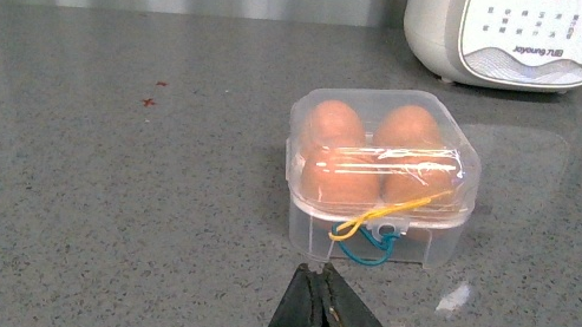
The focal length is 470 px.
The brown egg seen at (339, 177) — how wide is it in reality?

4 cm.

